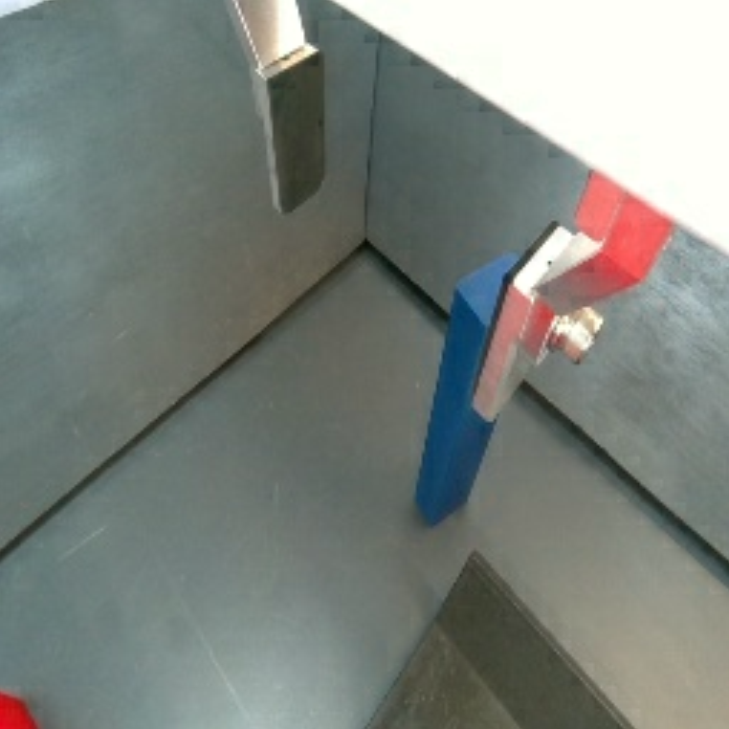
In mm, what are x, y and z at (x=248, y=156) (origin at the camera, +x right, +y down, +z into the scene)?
(-91, -122, 349)

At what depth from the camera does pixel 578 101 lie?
0.228ft

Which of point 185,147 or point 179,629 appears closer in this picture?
point 179,629

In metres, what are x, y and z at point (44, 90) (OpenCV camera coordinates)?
(-0.203, -0.130, 0.278)

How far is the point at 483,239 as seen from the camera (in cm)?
36.3

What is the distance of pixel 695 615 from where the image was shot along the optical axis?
0.273 m

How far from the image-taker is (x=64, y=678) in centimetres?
24.8

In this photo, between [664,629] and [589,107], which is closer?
[589,107]

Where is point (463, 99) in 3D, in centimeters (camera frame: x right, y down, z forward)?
(8.1, -16.3, 36.9)

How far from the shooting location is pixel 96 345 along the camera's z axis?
0.984ft

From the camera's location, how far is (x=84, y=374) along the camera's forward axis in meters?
0.297

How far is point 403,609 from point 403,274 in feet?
0.721

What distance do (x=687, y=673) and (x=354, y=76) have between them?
1.313 ft

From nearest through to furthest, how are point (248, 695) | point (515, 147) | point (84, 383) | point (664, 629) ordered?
point (248, 695)
point (664, 629)
point (84, 383)
point (515, 147)

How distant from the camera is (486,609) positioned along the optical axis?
9.64 inches

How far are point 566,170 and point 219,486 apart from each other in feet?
0.994

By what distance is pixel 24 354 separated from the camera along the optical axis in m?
0.278

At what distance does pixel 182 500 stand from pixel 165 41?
24.2 cm

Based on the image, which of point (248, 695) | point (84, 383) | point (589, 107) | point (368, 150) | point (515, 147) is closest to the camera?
point (589, 107)

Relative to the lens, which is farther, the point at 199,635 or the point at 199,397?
the point at 199,397

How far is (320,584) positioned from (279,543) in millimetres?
33

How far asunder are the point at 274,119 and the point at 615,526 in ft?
0.944

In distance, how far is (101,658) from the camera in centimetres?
25.3
